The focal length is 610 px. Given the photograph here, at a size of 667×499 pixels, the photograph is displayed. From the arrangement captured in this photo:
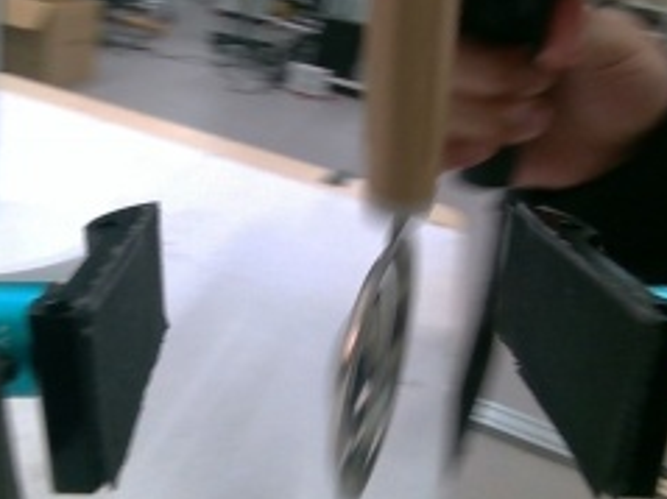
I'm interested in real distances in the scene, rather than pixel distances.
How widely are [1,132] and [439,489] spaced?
0.466 meters

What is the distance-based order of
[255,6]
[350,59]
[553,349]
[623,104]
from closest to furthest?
1. [553,349]
2. [623,104]
3. [350,59]
4. [255,6]

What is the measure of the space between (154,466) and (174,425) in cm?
2.6

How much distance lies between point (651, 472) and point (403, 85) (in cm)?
9.5

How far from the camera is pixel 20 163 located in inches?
17.60

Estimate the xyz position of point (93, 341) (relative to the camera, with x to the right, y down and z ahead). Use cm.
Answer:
(-2.9, 1.1, 7.2)

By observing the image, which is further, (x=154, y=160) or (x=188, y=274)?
(x=154, y=160)

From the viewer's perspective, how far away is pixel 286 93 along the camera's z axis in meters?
3.372

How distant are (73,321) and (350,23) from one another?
3.698 m

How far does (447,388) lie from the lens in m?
0.359

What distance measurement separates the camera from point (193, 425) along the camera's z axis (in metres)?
0.285

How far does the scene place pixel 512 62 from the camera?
8.03 inches

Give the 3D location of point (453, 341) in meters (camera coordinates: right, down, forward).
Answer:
(0.076, 0.059, 0.403)

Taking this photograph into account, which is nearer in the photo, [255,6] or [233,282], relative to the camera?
[233,282]

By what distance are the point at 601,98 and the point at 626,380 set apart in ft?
0.613

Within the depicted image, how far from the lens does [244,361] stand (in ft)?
1.093

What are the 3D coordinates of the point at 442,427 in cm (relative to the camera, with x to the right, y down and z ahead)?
(5.6, 9.3, 32.9)

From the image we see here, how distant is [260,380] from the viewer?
324 millimetres

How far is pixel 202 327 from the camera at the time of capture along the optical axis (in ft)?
1.146

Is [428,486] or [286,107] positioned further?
[286,107]

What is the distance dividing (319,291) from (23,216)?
204 mm

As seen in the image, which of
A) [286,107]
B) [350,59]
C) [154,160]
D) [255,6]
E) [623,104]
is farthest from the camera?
[255,6]

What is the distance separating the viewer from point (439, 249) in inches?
20.52
